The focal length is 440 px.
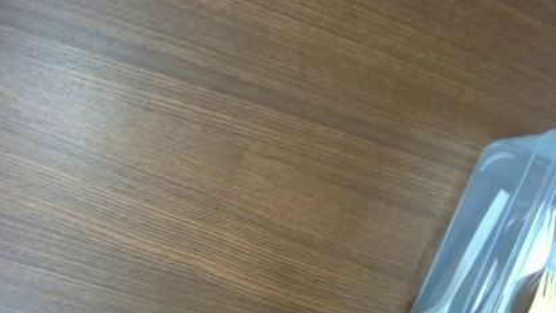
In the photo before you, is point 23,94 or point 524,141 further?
point 524,141

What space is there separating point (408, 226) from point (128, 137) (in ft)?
0.718

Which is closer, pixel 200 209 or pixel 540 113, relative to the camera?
pixel 200 209

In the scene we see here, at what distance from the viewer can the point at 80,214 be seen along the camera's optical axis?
30.4cm

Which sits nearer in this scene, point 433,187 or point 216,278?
point 216,278

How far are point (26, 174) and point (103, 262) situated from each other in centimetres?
7.9

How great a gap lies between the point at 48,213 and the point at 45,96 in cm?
8.0

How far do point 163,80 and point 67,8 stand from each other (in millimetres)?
79

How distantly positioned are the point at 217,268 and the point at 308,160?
0.340ft

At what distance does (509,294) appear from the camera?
347 millimetres

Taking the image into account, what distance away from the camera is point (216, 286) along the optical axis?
1.040ft

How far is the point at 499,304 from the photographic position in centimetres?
34.3

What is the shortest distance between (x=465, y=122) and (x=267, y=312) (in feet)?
0.696

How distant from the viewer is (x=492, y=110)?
349 mm

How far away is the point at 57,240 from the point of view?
302 mm

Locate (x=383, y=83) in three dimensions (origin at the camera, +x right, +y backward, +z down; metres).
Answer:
(0.079, -0.336, -0.055)

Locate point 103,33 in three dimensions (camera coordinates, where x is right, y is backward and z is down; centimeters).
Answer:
(-12.0, -30.8, -8.4)

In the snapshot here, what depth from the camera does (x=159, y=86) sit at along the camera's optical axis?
31.3cm

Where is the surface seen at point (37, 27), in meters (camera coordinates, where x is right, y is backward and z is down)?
(-0.162, -0.302, -0.086)

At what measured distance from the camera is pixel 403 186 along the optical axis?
338mm

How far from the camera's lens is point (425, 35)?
0.341 metres
